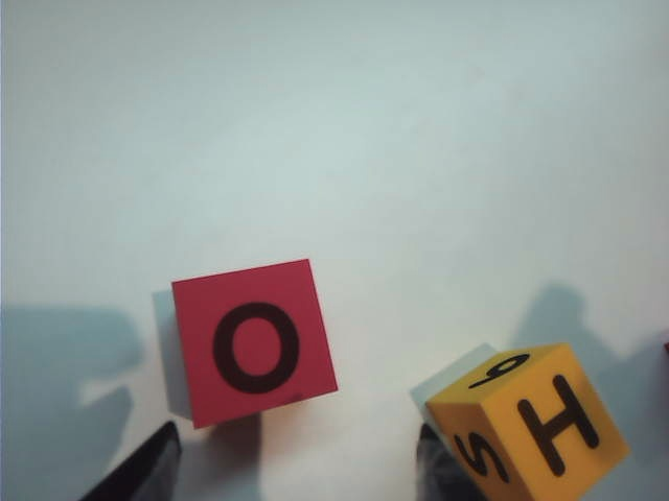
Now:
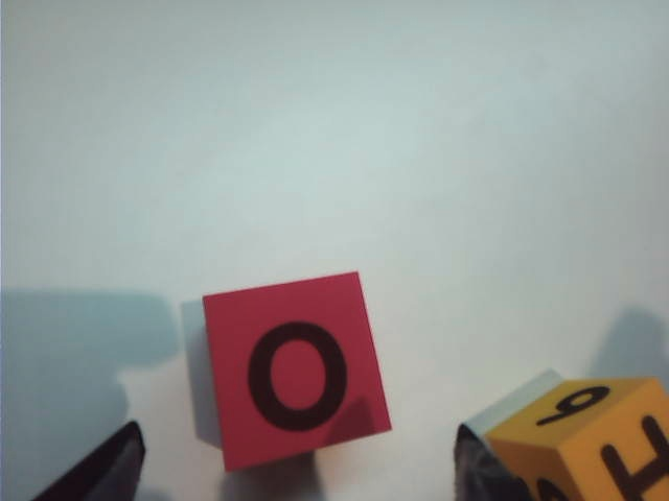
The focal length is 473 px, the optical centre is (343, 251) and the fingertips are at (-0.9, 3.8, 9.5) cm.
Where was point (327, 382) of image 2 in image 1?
[282, 352]
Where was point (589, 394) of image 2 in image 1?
[513, 360]
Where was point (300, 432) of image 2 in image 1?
[260, 394]
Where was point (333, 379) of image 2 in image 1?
[287, 349]
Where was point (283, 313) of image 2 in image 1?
[243, 296]
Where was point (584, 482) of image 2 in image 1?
[504, 431]
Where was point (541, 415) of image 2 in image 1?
[474, 381]
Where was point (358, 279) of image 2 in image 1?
[308, 264]
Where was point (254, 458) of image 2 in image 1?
[220, 417]
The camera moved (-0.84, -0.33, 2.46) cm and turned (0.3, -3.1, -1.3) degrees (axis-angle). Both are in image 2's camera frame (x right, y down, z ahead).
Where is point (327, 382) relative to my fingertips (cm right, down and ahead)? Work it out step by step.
In image 1: (282, 352)
Lens distortion: small
Without the rotation = (282, 352) rotated by (-0.3, 3.1, 1.3) degrees = (306, 353)
Disparity in y = 353 - 382 = -29 px
Pixels from centre = 353 - 251 = 102 px
Depth = (focal length * move down - pixels from centre * move ahead) / disparity = (473 * (-0.33) - 102 * 2.46) / (-29) = (-156.09 - 250.92) / (-29) = -407.01 / (-29) = 14.0 cm
Right of the camera = (x - centre x) * depth / focal length = (327 - 343) * 14.0 / 473 = -0.5 cm
Down from the camera = (y - centre y) * depth / focal length = (382 - 251) * 14.0 / 473 = 3.9 cm
From the fingertips = (right, down, depth) - fingertips = (-0.5, 3.9, 14.0) - (-0.9, 3.8, 9.5) = (0.4, 0.1, 4.5) cm
Between the fingers? no
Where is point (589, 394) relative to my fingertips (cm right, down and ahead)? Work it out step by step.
In image 1: (513, 360)
Lens distortion: small
Without the rotation = (513, 360) rotated by (-0.3, 3.1, 1.3) degrees = (540, 369)
Disparity in x = 540 - 589 = -49 px
Pixels from centre = 540 - 343 = 197 px
Depth = (focal length * move right - pixels from centre * move ahead) / disparity = (473 * (-0.84) - 197 * 2.46) / (-49) = (-397.32 - 484.62) / (-49) = -881.94 / (-49) = 18.0 cm
Right of the camera = (x - centre x) * depth / focal length = (589 - 343) * 18.0 / 473 = 9.4 cm
Down from the camera = (y - centre y) * depth / focal length = (394 - 251) * 18.0 / 473 = 5.4 cm
From the fingertips = (right, down, depth) - fingertips = (9.4, 5.4, 18.0) - (-0.9, 3.8, 9.5) = (10.3, 1.6, 8.5) cm
Between the fingers? no
